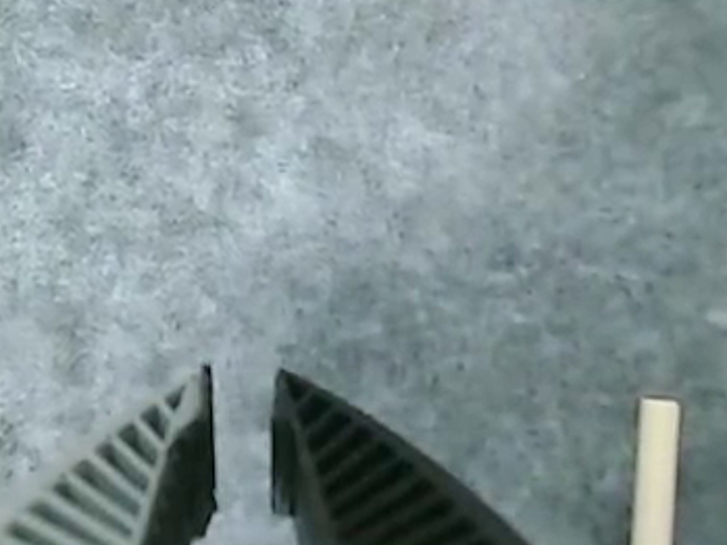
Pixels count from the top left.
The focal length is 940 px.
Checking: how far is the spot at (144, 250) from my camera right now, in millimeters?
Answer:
About 156 mm
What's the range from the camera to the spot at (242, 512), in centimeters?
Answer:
About 15.2 cm
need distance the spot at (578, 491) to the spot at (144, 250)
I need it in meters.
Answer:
About 0.080 m
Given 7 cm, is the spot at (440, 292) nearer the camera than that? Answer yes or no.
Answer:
No
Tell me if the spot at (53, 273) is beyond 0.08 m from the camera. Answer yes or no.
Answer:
Yes
